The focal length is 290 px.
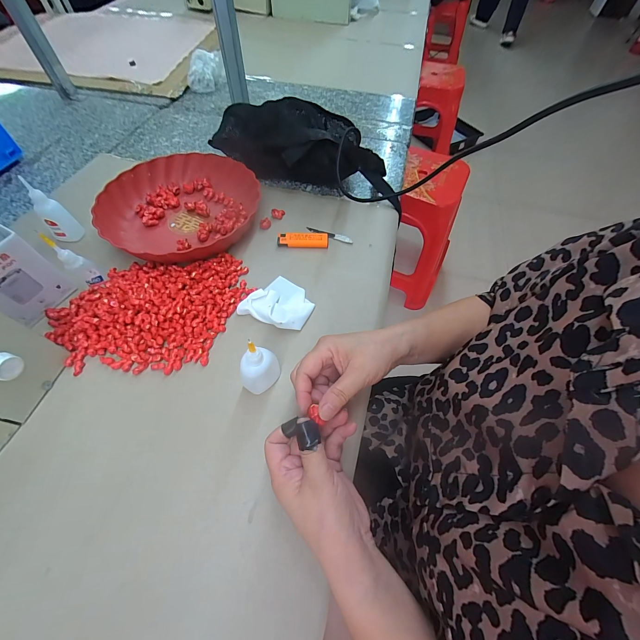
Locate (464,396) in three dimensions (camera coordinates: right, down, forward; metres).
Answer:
(0.129, 0.068, 0.262)

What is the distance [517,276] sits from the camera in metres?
0.344

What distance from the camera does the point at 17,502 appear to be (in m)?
0.282

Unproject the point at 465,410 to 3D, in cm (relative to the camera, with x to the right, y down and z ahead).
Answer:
(12.8, 7.9, 25.6)

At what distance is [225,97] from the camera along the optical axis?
2.550ft

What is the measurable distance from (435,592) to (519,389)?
0.542 ft

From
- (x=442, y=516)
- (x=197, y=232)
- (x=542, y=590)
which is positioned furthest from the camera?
(x=197, y=232)

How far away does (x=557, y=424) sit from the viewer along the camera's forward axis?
19.1 centimetres

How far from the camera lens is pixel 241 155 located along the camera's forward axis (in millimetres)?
518

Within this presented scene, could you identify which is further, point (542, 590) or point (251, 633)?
point (251, 633)

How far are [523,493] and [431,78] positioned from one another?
1.830 m

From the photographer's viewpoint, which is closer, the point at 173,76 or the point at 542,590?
the point at 542,590

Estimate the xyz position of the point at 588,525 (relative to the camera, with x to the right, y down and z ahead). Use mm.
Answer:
(132, 101, 144)

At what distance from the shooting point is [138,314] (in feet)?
1.220

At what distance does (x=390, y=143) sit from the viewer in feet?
2.123

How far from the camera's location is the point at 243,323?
396 mm

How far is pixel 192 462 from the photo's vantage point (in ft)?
0.994

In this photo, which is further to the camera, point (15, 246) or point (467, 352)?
point (15, 246)

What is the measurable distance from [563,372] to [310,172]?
474 mm

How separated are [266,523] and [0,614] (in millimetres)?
223

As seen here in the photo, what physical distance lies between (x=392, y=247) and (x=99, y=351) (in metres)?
0.429

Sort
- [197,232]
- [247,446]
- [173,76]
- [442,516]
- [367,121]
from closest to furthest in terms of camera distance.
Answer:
1. [442,516]
2. [247,446]
3. [197,232]
4. [367,121]
5. [173,76]

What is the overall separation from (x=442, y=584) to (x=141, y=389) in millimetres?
346
